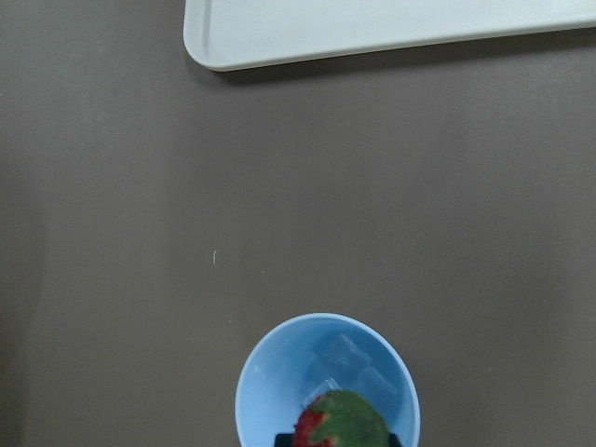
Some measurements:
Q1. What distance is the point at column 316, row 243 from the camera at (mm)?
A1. 276 mm

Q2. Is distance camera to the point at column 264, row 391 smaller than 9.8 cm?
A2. No

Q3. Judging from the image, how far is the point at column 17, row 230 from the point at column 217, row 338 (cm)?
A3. 19.5 cm

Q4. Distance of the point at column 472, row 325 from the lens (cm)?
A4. 24.3 cm

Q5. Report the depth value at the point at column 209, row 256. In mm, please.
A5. 294 mm

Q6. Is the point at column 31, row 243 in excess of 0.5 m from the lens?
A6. No

